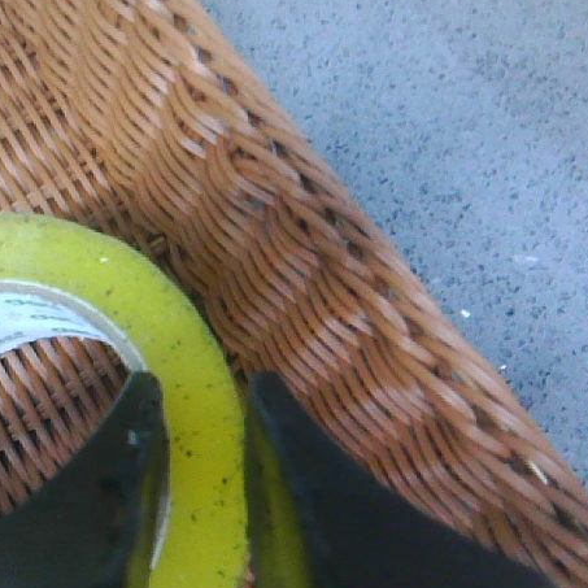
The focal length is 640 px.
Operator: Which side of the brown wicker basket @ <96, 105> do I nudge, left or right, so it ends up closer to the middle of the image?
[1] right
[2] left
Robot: 2
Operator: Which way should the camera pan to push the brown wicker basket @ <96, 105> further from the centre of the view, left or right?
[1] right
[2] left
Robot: 1
